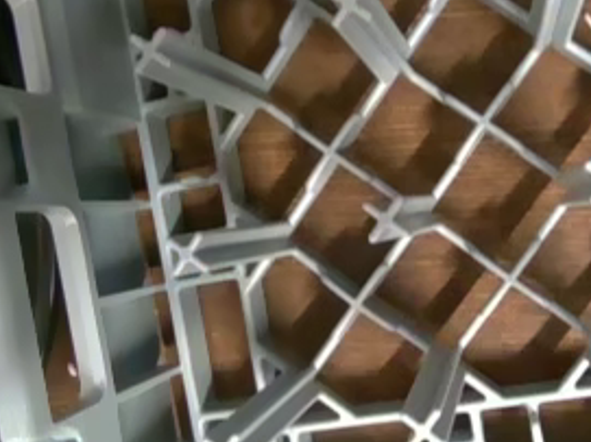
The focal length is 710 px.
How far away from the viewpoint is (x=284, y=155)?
0.913ft

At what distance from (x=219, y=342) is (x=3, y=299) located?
0.10 meters

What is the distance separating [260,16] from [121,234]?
98 millimetres

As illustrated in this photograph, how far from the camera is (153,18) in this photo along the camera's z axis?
0.29 m

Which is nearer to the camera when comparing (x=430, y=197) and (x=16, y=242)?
(x=16, y=242)

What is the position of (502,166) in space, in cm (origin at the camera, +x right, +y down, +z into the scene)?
(7.6, -2.0, 25.4)

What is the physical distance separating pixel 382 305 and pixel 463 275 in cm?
3.3

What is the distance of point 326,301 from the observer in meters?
0.28

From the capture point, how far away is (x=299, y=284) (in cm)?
27.8

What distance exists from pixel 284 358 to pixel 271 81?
10.6cm

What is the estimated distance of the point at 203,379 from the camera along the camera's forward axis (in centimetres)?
28.1

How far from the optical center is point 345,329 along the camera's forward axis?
0.27 meters

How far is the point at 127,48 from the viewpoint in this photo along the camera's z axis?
278mm

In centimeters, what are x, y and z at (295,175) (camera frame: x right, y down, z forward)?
(0.1, -1.8, 27.8)

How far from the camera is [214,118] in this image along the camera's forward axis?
273mm

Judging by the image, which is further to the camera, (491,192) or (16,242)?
(491,192)

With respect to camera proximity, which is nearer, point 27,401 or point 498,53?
point 27,401
